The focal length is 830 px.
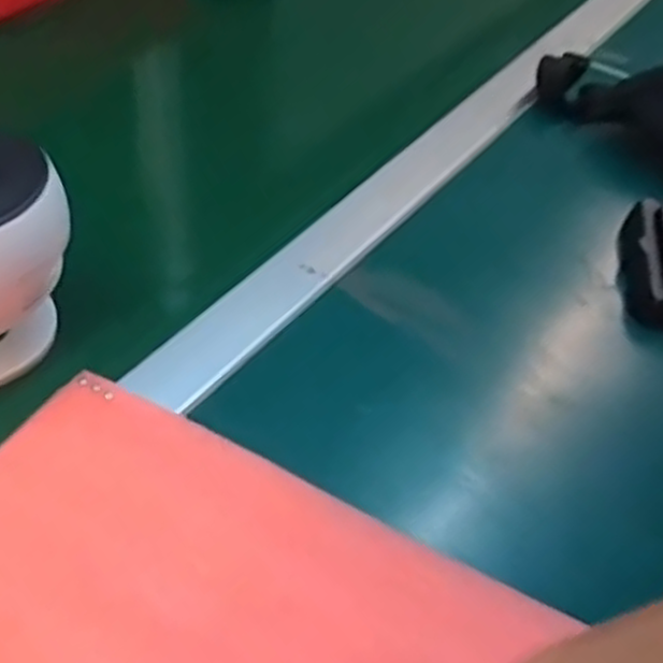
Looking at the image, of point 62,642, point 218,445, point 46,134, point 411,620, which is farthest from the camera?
point 46,134

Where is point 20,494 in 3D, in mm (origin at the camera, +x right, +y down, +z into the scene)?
(-136, 72, 349)

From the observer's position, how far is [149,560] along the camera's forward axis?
338 millimetres

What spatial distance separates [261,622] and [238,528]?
0.044 metres

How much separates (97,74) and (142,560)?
797 millimetres

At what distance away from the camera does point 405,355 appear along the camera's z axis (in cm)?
47.0

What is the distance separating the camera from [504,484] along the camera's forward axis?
41.7cm

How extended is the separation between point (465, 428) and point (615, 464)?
7.3cm

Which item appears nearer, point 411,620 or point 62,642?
point 62,642

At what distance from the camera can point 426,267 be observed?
1.720 feet

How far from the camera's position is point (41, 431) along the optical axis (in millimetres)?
379

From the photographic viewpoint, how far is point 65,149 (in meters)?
1.004

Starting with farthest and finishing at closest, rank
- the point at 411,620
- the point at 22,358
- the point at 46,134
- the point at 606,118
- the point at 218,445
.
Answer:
the point at 46,134 > the point at 606,118 > the point at 22,358 > the point at 218,445 > the point at 411,620

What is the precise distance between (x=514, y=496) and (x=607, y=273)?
19.6 centimetres

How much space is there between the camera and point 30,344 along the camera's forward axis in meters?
0.439

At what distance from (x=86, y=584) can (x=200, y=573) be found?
4.7cm

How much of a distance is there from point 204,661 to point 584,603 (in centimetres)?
16.1

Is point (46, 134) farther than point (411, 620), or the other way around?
point (46, 134)

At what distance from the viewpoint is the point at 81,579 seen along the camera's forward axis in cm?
32.5

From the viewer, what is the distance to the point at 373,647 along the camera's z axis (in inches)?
13.05

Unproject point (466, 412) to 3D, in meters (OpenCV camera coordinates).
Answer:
(0.070, 0.043, 0.447)

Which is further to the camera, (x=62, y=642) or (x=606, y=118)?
(x=606, y=118)

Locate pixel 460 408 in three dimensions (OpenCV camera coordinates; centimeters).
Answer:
(6.7, 4.1, 44.7)
